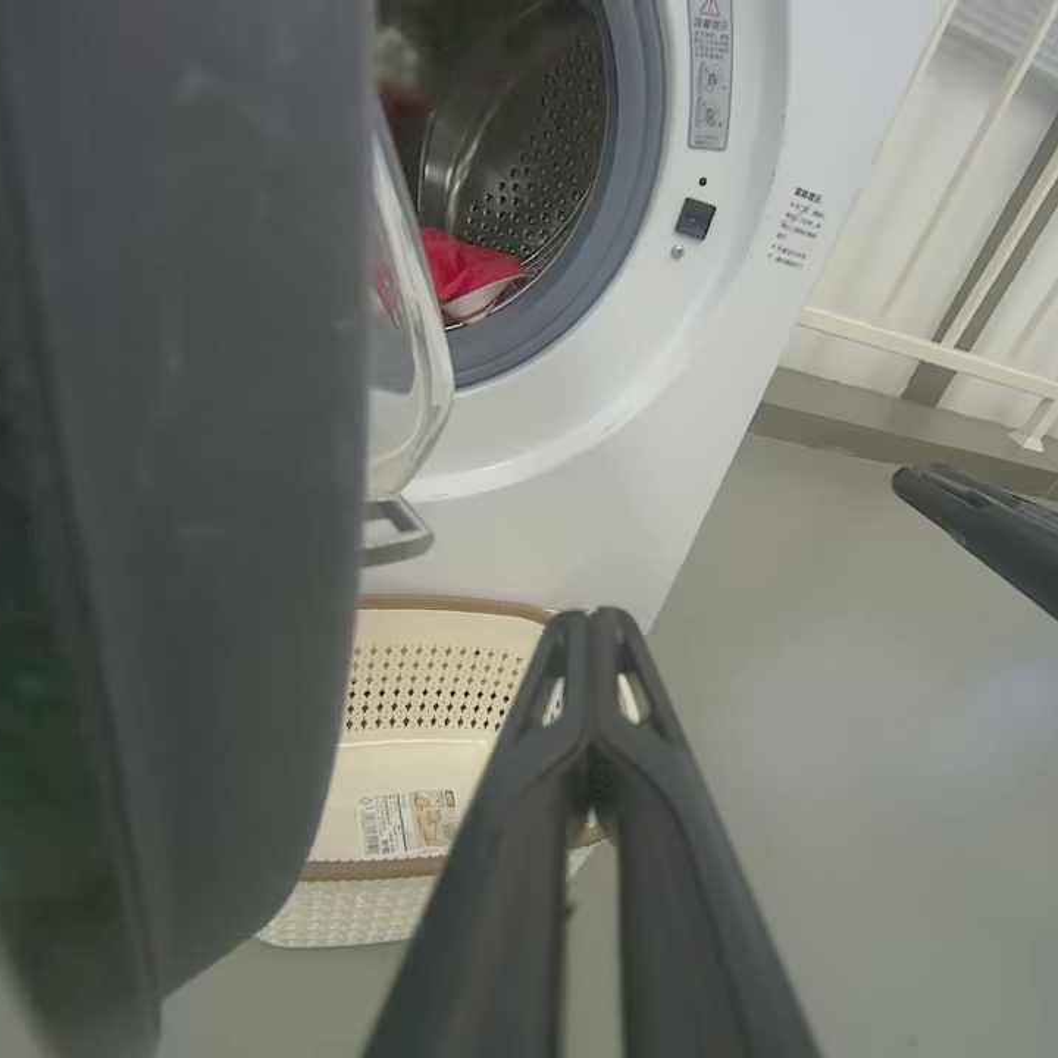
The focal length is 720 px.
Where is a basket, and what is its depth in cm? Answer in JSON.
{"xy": [443, 648], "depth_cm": 60.1}
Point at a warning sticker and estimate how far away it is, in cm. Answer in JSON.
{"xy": [409, 820], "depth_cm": 56.1}
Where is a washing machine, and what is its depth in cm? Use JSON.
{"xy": [638, 137], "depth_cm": 41.7}
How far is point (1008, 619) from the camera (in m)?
1.057
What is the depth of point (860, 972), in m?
0.564
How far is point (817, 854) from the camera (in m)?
0.644
